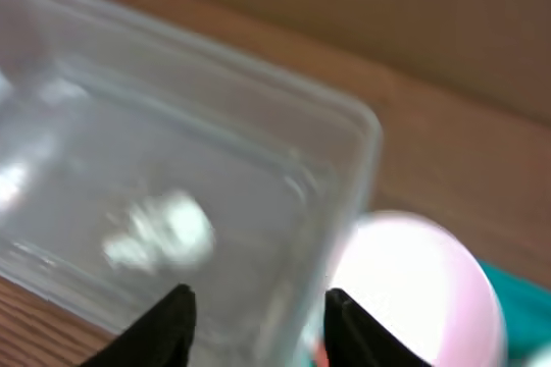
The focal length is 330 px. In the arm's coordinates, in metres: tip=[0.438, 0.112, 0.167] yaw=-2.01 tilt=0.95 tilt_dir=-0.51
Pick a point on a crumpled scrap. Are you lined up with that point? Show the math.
Crumpled scrap: pixel (158, 231)
Going straight down, the gripper lands at: (236, 335)
Error right in the picture ~ -0.067 m
Error up in the picture ~ 0.077 m
Picture right, in the arm's axes = (cos(yaw), sin(yaw)) = (cos(-2.01), sin(-2.01)) = (-0.425, -0.905)
Picture up, in the arm's axes = (-sin(yaw), cos(yaw)) = (0.905, -0.425)
Move = error right * picture right + error up * picture up = -0.067 * (-0.425, -0.905) + 0.077 * (0.905, -0.425) = (0.098, 0.028) m
New position = tip + move = (0.438, 0.112) + (0.098, 0.028) = (0.536, 0.140) m
Distance to move = sqrt(0.098**2 + 0.028**2) = 0.102 m
Lined up (within 0.02 m)? 0.102 >= 0.02, so no
